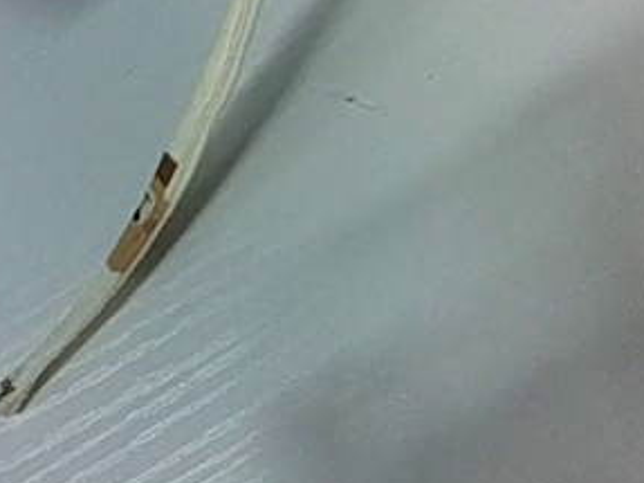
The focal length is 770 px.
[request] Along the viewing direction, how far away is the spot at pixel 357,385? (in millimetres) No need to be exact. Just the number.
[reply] 163
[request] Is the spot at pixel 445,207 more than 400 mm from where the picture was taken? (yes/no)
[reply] no
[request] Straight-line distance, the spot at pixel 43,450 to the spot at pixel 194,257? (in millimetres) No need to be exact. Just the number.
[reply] 59
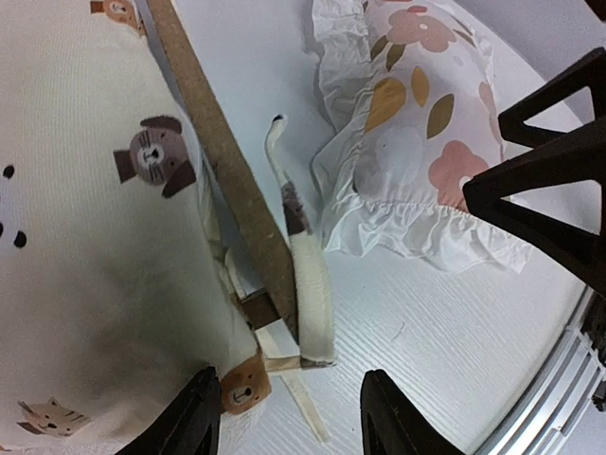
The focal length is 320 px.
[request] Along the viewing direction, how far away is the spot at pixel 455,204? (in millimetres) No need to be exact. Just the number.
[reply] 220
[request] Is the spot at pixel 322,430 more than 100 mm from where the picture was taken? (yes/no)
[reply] yes
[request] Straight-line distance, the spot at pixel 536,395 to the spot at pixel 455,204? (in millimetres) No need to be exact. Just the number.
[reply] 212
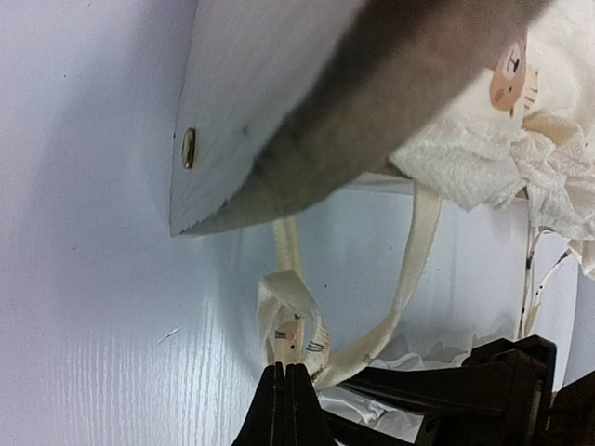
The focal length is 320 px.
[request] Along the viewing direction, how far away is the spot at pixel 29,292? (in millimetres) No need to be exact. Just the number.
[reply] 135
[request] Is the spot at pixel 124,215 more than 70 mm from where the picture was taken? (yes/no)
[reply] yes
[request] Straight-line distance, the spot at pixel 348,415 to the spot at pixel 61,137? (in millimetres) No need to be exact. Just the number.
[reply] 260
